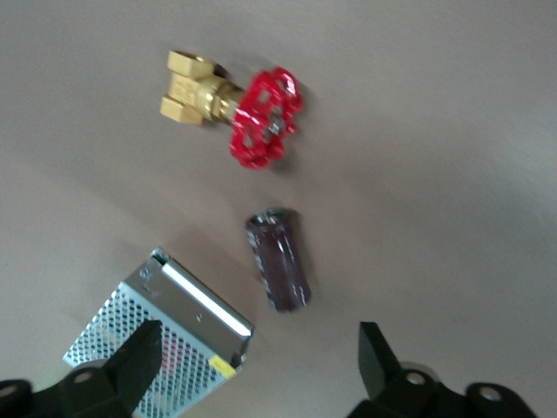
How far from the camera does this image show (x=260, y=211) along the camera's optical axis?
22.2 centimetres

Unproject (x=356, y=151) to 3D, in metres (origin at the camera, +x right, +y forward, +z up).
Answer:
(0.043, 0.194, 0.035)

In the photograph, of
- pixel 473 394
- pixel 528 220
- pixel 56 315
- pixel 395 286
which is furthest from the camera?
pixel 56 315

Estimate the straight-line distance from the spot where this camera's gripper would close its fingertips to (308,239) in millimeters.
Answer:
78

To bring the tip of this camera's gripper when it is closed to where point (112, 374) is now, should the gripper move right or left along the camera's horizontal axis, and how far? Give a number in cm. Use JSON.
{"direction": "left", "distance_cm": 4.7}

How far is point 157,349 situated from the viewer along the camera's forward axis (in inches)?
5.80

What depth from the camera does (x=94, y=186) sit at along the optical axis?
24.0 cm

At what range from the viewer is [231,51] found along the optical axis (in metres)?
0.19

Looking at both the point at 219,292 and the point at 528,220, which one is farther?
the point at 219,292

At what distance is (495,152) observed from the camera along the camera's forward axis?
180mm

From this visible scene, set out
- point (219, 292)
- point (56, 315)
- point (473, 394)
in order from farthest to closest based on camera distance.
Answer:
point (56, 315) → point (219, 292) → point (473, 394)

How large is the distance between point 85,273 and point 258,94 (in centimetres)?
21.9

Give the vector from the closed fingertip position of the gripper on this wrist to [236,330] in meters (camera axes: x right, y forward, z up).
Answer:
(-0.024, 0.090, -0.027)

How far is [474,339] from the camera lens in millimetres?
228

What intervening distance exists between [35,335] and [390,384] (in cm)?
35.0

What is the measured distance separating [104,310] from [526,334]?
11.15 inches

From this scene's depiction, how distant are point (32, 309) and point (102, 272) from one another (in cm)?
9.8

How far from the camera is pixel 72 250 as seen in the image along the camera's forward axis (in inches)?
10.52

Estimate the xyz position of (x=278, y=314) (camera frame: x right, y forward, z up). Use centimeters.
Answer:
(-0.2, 25.2, -7.6)

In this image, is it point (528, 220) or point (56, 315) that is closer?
point (528, 220)

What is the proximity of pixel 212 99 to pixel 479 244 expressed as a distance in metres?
0.17

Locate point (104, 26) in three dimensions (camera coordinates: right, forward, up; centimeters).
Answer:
(-10.3, 19.4, 10.8)

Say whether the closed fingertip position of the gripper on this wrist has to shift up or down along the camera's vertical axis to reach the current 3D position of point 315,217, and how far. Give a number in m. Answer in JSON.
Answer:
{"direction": "up", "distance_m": 0.059}

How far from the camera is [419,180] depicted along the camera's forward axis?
0.19 metres

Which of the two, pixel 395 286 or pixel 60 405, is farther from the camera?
pixel 395 286

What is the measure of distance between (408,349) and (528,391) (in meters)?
0.09

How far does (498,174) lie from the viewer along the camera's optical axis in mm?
184
